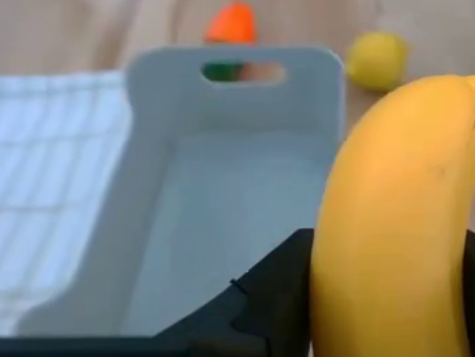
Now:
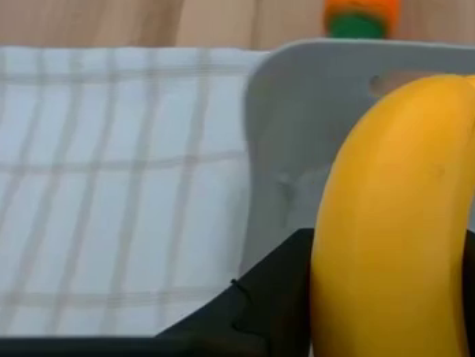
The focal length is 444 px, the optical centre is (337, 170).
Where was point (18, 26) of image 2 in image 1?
[16, 69]
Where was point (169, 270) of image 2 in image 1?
[96, 189]
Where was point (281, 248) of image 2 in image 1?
on the gripper
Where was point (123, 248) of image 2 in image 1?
[70, 181]
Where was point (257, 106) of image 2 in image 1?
[137, 81]
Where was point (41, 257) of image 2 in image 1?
[20, 189]
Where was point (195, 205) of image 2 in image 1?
[115, 156]
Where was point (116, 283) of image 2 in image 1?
[63, 199]
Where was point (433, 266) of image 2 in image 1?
moved
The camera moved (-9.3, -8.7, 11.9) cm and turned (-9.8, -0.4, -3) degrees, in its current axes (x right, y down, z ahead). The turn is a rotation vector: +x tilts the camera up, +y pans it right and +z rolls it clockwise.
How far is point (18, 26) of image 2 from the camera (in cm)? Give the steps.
Match in image 1: (16, 69)
Lens distortion: small
With the camera's turn undone = (16, 69) rotated by (9.8, 0.4, 3) degrees = (10, -32)
Parallax in y = -32 - 26 = -58 px
Pixels from centre = -32 - 170 = -202 px
Depth = (focal length * move down - pixels from centre * move ahead) / parallax = (444 * (-8.7) - (-202) * 11.9) / (-58) = (-3862.8 - (-2403.8)) / (-58) = -1459 / (-58) = 25.2 cm
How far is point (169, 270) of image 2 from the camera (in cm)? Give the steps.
Match in image 1: (96, 189)
Lens distortion: small
With the camera's turn undone = (96, 189) rotated by (9.8, 0.4, 3) degrees = (99, 100)
Parallax in y = 100 - 270 = -170 px
Pixels from centre = 100 - 170 = -70 px
Depth = (focal length * move down - pixels from centre * move ahead) / parallax = (444 * (-8.7) - (-70) * 11.9) / (-170) = (-3862.8 - (-833)) / (-170) = -3029.8 / (-170) = 17.8 cm
